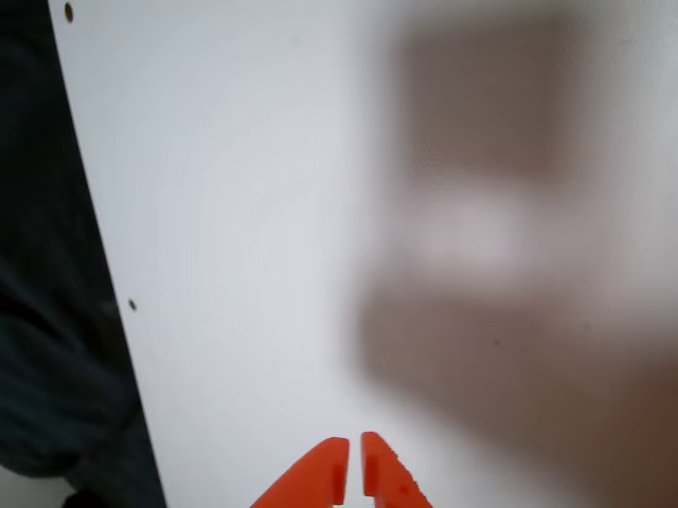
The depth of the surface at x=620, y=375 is 10.4 centimeters.
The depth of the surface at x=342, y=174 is 13.1 centimeters.
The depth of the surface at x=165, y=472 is 33.1 centimeters.
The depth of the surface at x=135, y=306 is 25.3 centimeters.
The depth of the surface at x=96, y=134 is 20.5 centimeters.
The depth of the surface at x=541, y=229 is 10.3 centimeters.
